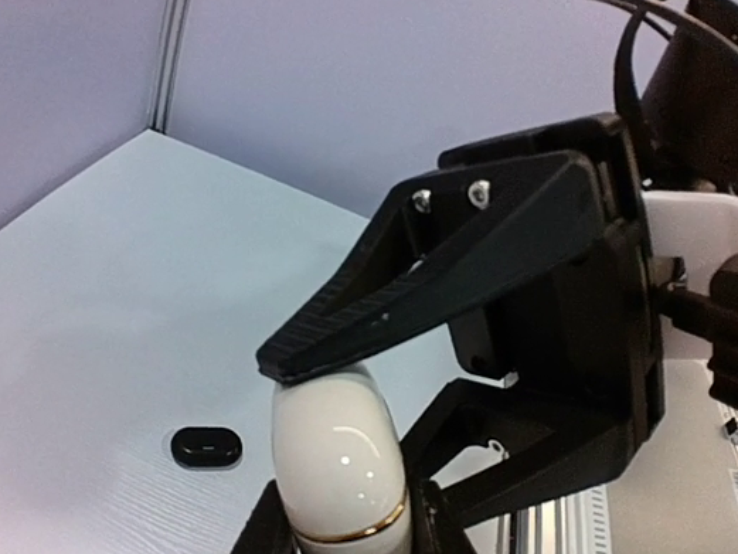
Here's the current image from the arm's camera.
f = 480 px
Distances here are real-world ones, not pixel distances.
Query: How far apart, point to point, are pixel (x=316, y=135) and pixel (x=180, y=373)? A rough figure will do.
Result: Roughly 50 cm in a straight line.
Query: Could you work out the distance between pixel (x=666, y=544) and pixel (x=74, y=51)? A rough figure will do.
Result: My estimate is 104 cm.
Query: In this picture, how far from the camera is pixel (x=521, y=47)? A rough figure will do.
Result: I'd estimate 66 cm.
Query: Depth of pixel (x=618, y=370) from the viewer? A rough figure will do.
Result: Maybe 12 cm.
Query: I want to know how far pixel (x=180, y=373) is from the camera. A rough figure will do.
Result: Somewhere near 48 cm.
